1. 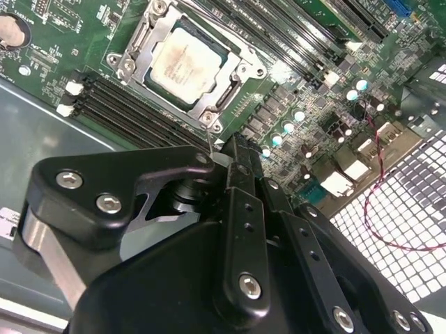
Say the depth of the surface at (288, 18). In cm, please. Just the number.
18

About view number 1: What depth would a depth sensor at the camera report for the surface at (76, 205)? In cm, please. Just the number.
6

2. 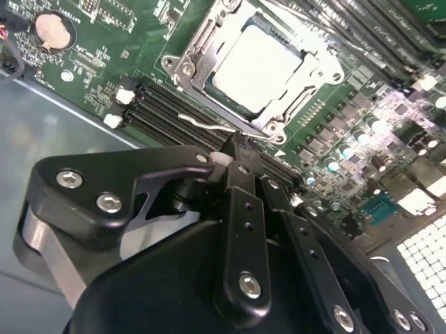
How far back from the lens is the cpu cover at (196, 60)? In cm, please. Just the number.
17

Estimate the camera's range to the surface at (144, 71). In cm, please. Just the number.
18

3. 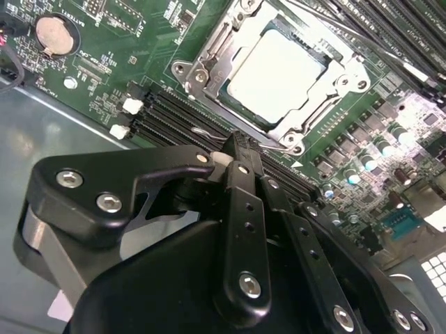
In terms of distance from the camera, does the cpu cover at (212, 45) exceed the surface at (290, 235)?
yes

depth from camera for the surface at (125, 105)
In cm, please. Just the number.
16

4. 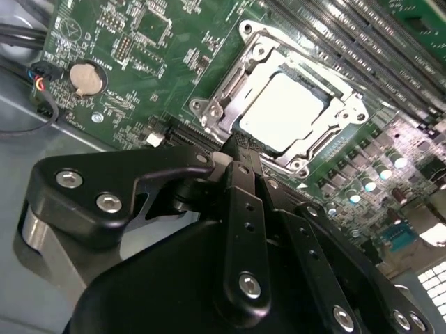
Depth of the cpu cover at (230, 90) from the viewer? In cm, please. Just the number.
17

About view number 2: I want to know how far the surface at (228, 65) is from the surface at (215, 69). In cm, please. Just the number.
1

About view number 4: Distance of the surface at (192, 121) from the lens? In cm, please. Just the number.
19

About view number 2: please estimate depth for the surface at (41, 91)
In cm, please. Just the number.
18

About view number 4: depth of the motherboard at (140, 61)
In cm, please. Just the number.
17

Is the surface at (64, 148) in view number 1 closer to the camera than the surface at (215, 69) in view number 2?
no

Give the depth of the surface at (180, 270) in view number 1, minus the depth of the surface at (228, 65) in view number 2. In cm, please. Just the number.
-10

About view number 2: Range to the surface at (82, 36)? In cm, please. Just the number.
17

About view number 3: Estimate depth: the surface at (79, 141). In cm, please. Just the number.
17

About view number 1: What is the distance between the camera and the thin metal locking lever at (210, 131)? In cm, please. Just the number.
23

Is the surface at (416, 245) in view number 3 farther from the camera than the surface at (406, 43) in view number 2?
yes

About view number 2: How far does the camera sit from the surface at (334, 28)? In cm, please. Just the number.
16

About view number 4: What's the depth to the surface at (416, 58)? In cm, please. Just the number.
16

